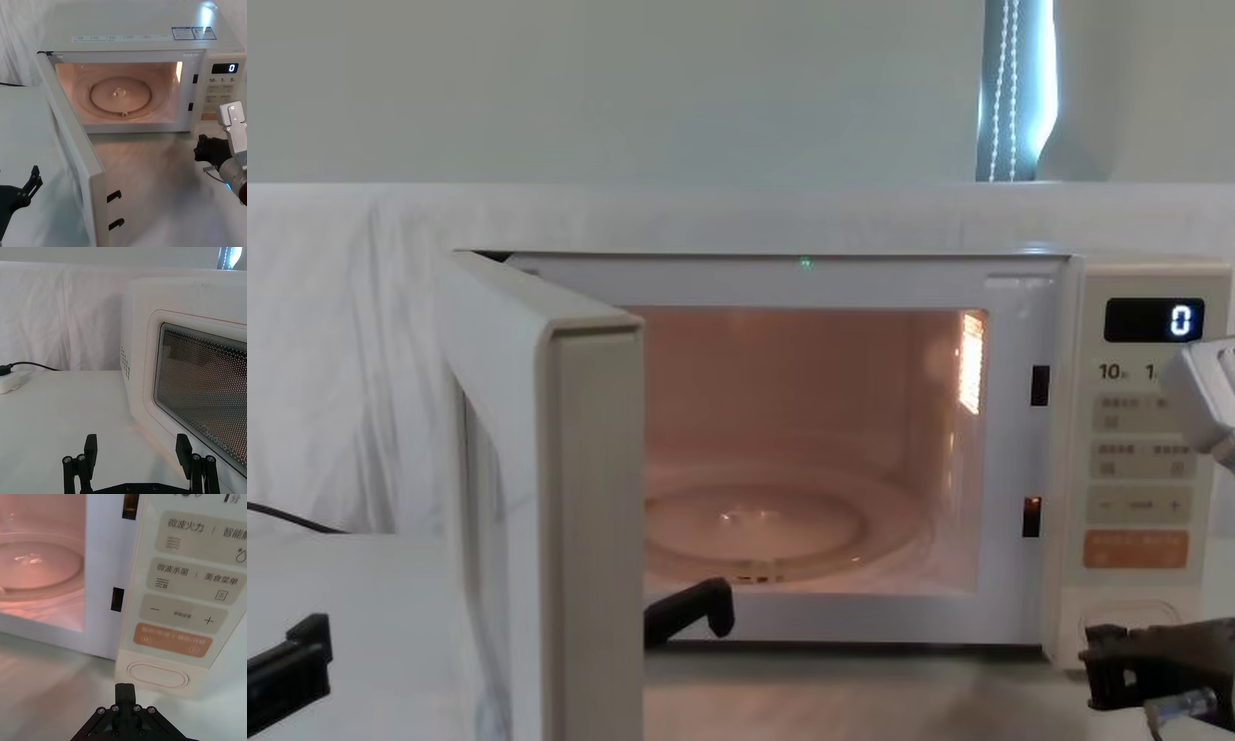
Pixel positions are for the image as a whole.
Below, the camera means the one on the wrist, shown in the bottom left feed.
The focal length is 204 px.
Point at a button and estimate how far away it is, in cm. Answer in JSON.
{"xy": [159, 674], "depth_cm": 18.7}
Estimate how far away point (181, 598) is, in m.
0.136
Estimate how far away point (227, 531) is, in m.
0.106
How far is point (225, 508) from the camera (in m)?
0.100
